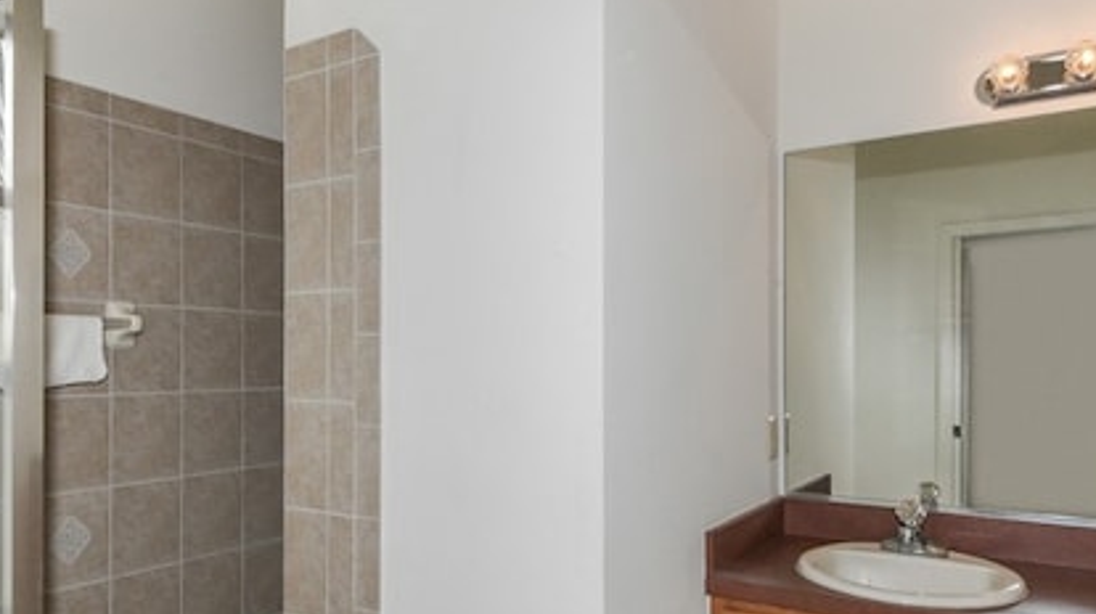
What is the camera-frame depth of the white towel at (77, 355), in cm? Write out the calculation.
Edges: (75, 314), (75, 385)
Real size across the line of sight ~ 18.8 cm
Apparent size = 385 - 314 = 71 px
Focal length ~ 760 px
Distance = focal length * real size / apparent size = 760 * 18.8 / 71 = 201.2 cm
